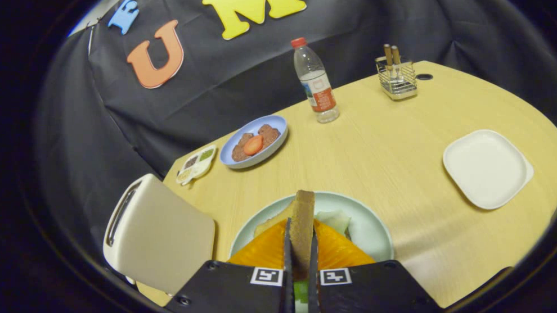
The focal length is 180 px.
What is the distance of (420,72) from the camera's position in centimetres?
40.4

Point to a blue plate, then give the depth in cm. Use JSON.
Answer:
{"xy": [254, 140], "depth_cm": 46.5}

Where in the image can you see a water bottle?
[317,82]

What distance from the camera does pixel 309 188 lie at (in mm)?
290

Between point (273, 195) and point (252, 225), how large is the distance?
8.1 cm

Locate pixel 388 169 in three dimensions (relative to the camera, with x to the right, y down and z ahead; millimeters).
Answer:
(165, 26, 238)

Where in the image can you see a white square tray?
(486, 168)

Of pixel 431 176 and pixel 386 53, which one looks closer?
pixel 431 176

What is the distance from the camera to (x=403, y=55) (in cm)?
56.2

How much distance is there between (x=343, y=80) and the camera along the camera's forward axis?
0.666 m

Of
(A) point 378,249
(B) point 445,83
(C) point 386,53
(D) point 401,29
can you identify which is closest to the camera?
(A) point 378,249

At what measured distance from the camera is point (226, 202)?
14.15 inches

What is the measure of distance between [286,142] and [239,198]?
196mm

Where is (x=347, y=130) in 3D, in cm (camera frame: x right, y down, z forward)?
(15.0, -6.4, 37.2)

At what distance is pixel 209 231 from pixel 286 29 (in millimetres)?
767

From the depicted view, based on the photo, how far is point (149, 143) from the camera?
0.783 metres

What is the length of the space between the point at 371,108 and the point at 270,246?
430 millimetres

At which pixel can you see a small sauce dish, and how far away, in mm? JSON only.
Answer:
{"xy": [196, 164], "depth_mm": 558}

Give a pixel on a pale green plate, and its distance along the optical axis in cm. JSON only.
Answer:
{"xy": [375, 231], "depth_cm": 16.7}

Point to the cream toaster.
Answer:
[158,234]

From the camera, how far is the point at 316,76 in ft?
1.142

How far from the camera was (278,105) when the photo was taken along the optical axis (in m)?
0.742

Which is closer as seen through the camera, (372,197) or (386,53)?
(372,197)
